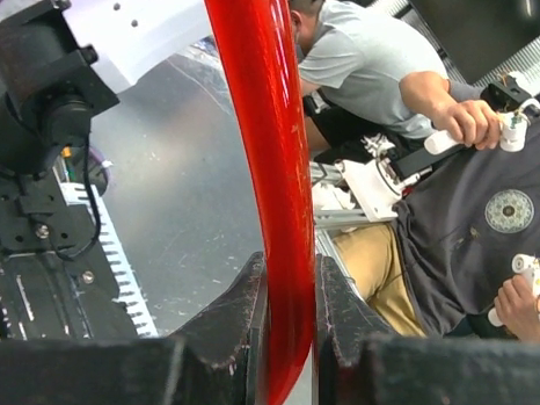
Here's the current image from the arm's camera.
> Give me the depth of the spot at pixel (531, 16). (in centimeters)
From the lens, the spot at pixel (531, 16) is about 342.7 cm away.
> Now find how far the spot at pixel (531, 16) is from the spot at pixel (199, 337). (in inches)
From the spot at pixel (199, 337) to the spot at pixel (531, 16) it is 165.0 in.
